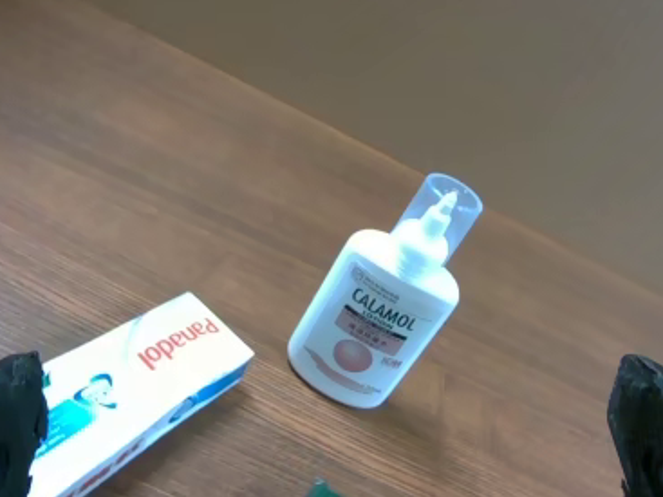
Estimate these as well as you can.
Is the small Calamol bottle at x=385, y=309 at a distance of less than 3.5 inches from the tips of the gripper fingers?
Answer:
No
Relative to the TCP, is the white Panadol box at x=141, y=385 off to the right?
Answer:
No
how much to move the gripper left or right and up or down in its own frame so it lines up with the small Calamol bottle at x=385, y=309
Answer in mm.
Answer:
26 millimetres right, 112 millimetres down
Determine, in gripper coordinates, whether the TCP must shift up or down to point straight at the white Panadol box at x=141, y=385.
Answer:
Down
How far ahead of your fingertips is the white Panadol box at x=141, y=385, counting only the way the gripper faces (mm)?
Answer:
111 millimetres
